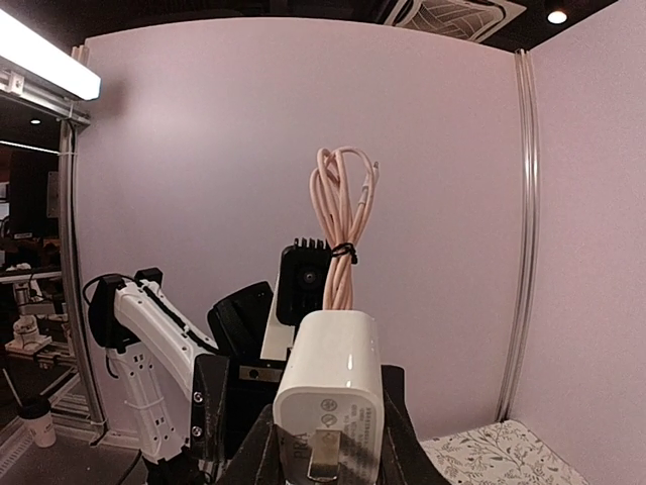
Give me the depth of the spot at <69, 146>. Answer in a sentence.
The spot at <69, 146> appears at a camera distance of 0.557 m.
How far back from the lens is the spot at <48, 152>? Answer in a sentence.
The camera is separated from the spot at <48, 152> by 0.632 m.
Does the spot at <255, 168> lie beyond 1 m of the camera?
no
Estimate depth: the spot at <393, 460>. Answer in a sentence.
The spot at <393, 460> appears at a camera distance of 0.066 m.
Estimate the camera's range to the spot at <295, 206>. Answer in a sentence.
In this image, the depth of the spot at <295, 206> is roughly 0.650 m.
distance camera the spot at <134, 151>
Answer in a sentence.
The camera is separated from the spot at <134, 151> by 0.596 m.
